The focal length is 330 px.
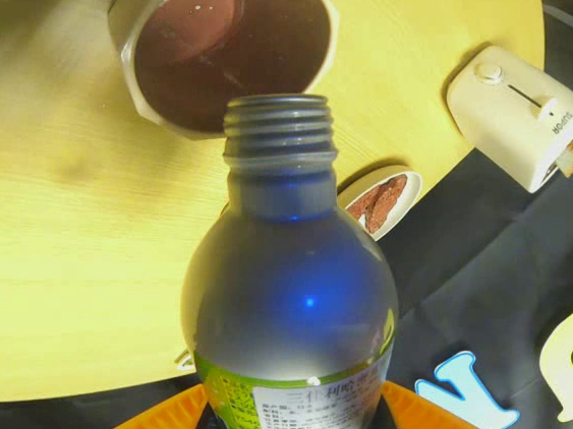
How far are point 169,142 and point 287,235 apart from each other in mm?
227

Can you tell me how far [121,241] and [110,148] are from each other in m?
0.122

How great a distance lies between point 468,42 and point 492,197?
40.8cm

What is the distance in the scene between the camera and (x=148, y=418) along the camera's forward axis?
0.092 meters

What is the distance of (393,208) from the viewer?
58.3cm

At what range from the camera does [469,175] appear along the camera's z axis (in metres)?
0.654

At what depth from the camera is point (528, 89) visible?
319 millimetres

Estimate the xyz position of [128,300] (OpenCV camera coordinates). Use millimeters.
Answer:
(-209, 124, 390)

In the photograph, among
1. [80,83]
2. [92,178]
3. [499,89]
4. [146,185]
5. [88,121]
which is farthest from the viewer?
[499,89]

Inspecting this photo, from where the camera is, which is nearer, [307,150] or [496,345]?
[307,150]

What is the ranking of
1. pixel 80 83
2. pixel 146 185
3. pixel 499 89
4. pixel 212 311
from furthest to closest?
pixel 499 89
pixel 146 185
pixel 80 83
pixel 212 311

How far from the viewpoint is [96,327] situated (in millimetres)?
384

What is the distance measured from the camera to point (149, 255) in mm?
355

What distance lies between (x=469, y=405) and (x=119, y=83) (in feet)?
2.894

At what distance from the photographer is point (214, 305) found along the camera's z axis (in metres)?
0.078

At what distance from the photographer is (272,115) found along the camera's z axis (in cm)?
7.7

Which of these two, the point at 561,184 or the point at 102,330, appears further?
the point at 561,184

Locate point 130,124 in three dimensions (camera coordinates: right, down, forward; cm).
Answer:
(-12.2, -8.5, 23.6)

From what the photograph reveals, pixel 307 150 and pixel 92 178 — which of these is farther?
pixel 92 178

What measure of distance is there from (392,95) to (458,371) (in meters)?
0.659

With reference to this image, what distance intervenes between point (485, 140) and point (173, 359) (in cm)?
72.9

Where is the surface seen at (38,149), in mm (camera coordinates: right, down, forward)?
(-190, -64, 200)

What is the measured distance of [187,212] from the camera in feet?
1.123
